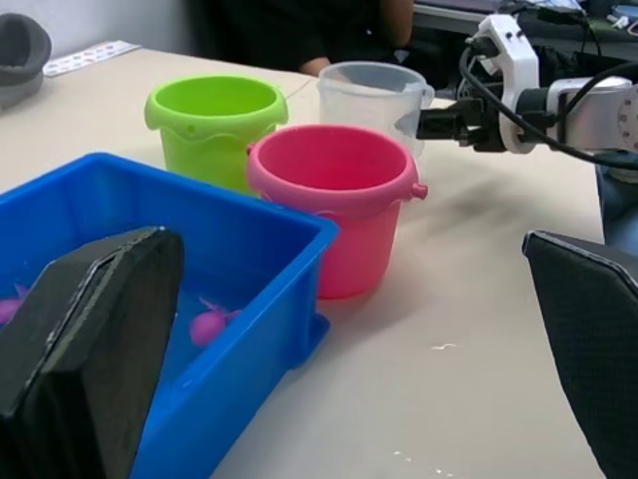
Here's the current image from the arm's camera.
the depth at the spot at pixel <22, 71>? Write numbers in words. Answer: sixty-seven centimetres
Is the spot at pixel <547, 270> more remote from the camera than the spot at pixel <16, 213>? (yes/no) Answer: no
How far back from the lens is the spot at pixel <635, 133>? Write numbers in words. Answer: thirty-seven centimetres
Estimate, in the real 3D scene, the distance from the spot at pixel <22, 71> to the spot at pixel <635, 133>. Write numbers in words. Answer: seventy centimetres
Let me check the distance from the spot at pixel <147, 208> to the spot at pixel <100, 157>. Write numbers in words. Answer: five centimetres
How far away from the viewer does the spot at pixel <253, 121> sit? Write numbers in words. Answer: forty-two centimetres
